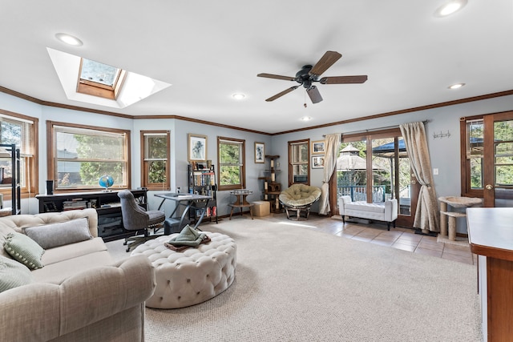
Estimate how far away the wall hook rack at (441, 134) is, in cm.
419.5
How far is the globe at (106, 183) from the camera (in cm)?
409.8
